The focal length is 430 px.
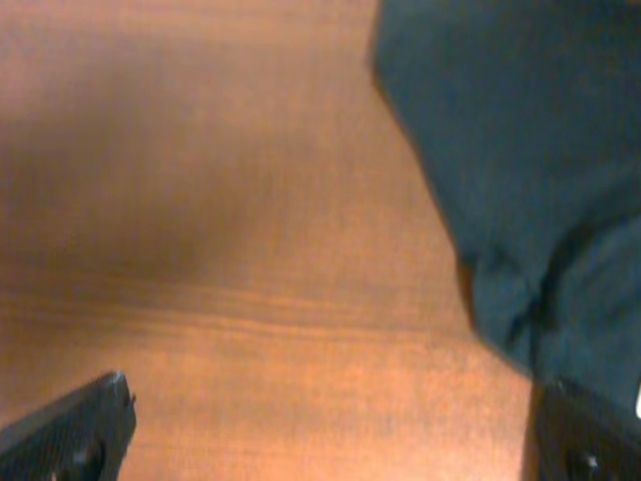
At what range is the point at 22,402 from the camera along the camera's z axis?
10.73 inches

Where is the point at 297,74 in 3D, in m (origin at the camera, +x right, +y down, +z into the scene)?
(-0.021, -0.152, 0.397)

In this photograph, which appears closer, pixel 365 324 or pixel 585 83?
pixel 365 324

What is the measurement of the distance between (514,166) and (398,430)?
0.225 m

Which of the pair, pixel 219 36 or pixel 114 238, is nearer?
pixel 114 238

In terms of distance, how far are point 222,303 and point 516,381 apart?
20.7 centimetres

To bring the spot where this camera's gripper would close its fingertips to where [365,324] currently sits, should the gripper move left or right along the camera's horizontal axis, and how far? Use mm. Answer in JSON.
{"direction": "right", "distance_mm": 29}

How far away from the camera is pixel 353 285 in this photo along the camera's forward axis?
0.313 m

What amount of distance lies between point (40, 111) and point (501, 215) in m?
0.386

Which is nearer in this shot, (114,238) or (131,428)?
(131,428)

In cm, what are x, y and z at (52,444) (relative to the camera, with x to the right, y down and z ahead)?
(-4.3, 3.3, 7.0)

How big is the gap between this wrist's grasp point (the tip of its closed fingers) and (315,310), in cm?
20.9

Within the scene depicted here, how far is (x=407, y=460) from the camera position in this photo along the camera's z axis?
0.873 feet

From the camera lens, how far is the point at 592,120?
1.191 feet

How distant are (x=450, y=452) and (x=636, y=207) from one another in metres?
0.221

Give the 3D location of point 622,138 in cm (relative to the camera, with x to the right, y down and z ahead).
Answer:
(24.9, -8.4, 34.6)

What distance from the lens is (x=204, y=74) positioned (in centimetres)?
39.2

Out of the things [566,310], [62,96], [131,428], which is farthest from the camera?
[62,96]

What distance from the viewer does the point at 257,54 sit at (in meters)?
0.405

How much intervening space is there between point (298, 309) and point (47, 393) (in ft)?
0.543

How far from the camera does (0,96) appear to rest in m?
0.371

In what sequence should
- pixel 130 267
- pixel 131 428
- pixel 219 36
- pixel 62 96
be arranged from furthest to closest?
pixel 219 36, pixel 62 96, pixel 130 267, pixel 131 428

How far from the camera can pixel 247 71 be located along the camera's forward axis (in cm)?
39.6

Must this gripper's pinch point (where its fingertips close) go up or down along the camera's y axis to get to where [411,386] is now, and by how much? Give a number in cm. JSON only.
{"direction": "down", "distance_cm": 6.2}

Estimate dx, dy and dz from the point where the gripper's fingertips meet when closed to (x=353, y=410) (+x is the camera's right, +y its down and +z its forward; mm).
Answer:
(18, 75, 182)

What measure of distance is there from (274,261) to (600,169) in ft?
0.876

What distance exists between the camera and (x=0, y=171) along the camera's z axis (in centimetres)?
34.1
